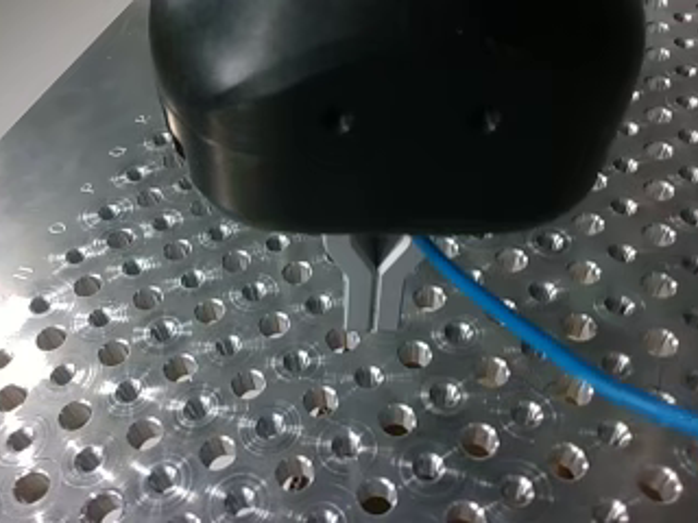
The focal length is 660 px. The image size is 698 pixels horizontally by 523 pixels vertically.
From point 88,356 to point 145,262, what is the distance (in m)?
0.036

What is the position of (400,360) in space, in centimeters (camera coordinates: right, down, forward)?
(1.4, 2.7, 17.7)

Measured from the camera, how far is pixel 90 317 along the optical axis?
191 millimetres

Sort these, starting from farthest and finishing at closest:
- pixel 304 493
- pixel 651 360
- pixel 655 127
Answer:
pixel 655 127 > pixel 651 360 > pixel 304 493

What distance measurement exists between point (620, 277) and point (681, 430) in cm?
4.8

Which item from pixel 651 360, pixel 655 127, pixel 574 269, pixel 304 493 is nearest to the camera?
pixel 304 493

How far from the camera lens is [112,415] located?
0.169 metres

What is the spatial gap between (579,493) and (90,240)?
16.0 cm

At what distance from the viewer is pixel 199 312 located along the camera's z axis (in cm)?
19.2

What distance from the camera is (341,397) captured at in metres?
0.170

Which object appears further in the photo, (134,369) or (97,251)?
(97,251)

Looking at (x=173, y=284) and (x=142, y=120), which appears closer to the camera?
(x=173, y=284)

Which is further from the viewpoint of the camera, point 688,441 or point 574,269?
point 574,269

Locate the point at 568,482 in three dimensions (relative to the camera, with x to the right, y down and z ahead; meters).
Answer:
(0.050, 0.051, 0.153)

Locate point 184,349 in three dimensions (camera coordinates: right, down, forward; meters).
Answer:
(-0.046, 0.025, 0.182)

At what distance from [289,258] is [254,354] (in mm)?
36

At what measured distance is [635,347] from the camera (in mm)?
176

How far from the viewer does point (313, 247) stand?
0.205 meters

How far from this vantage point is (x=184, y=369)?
0.179 m

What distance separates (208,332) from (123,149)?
94 mm

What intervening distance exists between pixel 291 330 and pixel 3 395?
0.260 feet

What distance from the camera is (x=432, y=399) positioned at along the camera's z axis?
0.553ft

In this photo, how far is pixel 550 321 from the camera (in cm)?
18.3
